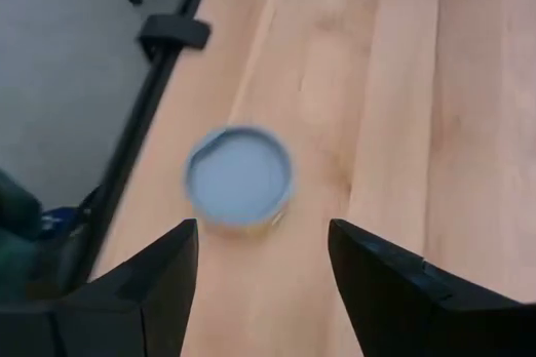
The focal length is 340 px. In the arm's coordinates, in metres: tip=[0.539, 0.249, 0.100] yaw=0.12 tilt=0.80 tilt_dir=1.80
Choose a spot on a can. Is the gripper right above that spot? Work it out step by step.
Can: pixel (238, 180)
Where the gripper would land: (274, 275)
Error right in the image ~ -0.020 m
Error up in the image ~ 0.059 m
Image right, in the arm's axes = (cos(yaw), sin(yaw)) = (cos(0.12), sin(0.12)) = (0.993, 0.120)
Image up, in the arm's axes = (-sin(yaw), cos(yaw)) = (-0.120, 0.993)
Move = error right * image right + error up * image up = -0.020 * (0.993, 0.120) + 0.059 * (-0.120, 0.993) = (-0.027, 0.056) m
Goal = tip + move = (0.539, 0.249) + (-0.027, 0.056) = (0.512, 0.305) m
Distance to move = sqrt((-0.027)**2 + 0.056**2) = 0.062 m
Lined up (within 0.02 m)? 0.062 >= 0.02, so no
